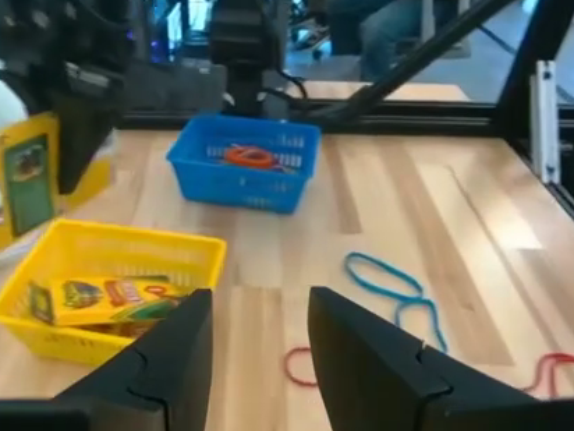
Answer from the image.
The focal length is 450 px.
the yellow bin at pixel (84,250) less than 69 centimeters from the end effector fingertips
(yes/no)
yes
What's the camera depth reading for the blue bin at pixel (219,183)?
roughly 48.1 centimeters
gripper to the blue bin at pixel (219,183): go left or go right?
left
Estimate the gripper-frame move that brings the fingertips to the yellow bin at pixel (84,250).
13.5 centimeters to the left; 9.8 centimeters down; 27.0 centimeters forward
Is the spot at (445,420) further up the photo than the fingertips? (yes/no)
no
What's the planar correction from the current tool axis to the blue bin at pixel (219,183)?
1.7 centimeters to the left; 6.3 centimeters down
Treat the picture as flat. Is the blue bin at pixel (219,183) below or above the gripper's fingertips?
above
